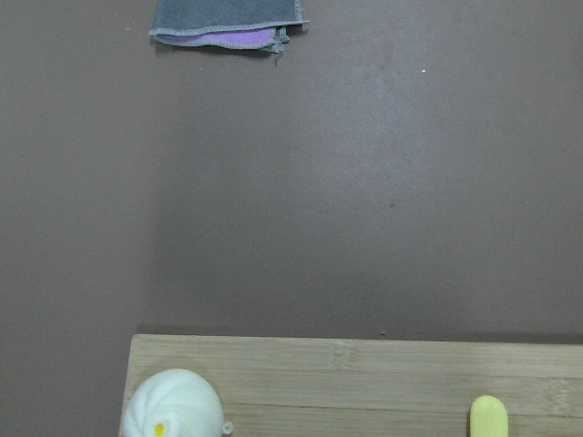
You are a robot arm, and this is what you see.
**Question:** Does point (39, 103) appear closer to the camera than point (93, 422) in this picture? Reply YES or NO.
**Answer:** NO

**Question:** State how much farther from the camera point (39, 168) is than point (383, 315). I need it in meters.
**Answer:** approx. 0.051 m

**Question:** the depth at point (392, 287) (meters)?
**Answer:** approx. 0.304 m

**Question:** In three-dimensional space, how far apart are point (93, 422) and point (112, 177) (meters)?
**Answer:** approx. 0.183 m

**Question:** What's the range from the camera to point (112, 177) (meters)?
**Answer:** approx. 0.344 m

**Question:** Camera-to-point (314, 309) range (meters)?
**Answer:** approx. 0.303 m

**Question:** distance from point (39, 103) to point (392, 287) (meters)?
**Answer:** approx. 0.337 m

